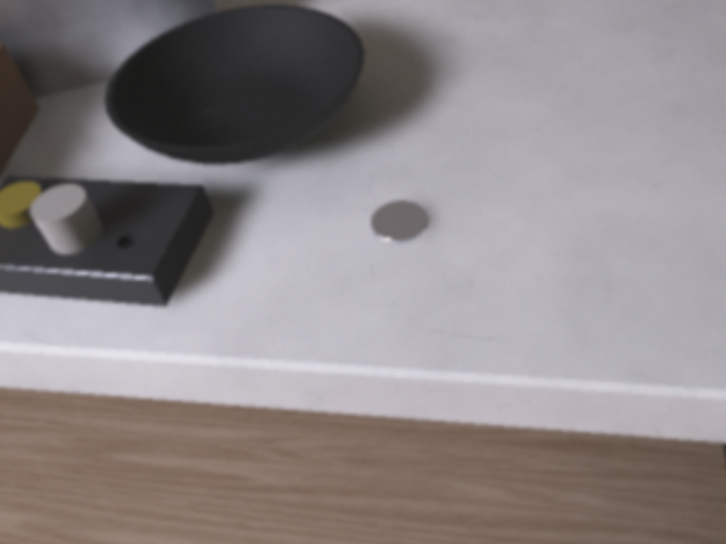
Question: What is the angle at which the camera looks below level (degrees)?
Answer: 48°

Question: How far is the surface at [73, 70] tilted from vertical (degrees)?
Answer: 0°

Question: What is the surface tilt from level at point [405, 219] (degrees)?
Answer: 0°

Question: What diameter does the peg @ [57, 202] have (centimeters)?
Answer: 2.0 cm

